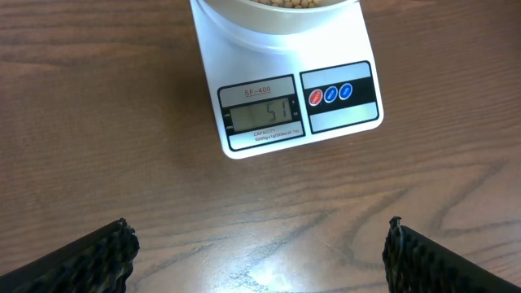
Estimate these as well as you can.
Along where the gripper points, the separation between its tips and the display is 5.7 inches.
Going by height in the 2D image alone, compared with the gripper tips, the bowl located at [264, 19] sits higher.
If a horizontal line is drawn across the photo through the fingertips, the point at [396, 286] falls below it.
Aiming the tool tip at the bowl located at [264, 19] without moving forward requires 0.1 inches to the right and 2.8 inches up.
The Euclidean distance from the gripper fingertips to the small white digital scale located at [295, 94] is 6.3 inches.
